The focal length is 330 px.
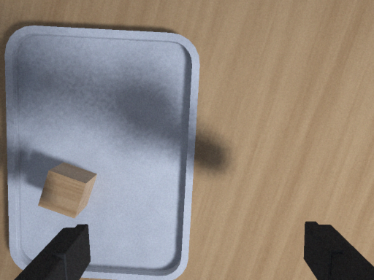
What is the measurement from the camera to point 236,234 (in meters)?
0.22

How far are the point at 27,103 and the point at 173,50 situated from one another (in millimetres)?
98

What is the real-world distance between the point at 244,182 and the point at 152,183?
0.06m

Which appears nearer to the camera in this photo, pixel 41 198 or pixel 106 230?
pixel 41 198

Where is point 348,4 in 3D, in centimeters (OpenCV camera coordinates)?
(9.8, -8.2, 20.0)

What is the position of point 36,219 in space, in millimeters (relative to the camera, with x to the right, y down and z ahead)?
(-100, 53, 221)

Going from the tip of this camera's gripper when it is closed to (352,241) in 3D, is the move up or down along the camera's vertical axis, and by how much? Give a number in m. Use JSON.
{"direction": "down", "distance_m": 0.021}

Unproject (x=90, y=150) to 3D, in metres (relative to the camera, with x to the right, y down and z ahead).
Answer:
(-0.062, 0.006, 0.213)

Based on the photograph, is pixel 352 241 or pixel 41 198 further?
pixel 352 241

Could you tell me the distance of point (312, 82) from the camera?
0.21 metres

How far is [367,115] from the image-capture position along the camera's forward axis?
0.21 meters

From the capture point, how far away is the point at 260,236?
0.22 metres

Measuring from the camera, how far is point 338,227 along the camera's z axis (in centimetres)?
22.0

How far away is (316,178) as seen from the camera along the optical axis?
0.21 metres

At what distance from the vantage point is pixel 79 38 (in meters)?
0.20

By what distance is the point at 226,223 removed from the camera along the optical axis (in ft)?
0.73

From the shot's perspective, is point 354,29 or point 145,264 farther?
point 145,264

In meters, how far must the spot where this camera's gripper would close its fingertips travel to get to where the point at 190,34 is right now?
0.12

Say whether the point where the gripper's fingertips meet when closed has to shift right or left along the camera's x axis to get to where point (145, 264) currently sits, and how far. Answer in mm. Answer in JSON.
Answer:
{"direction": "left", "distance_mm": 32}

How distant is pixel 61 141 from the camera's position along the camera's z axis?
21.3cm

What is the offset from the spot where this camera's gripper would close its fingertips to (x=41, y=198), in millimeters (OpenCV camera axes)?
(-90, -12, 44)

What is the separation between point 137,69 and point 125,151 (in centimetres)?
5.3

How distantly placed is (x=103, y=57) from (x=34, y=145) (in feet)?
0.24

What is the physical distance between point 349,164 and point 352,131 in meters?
0.02

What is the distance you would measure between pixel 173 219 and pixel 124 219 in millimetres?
32
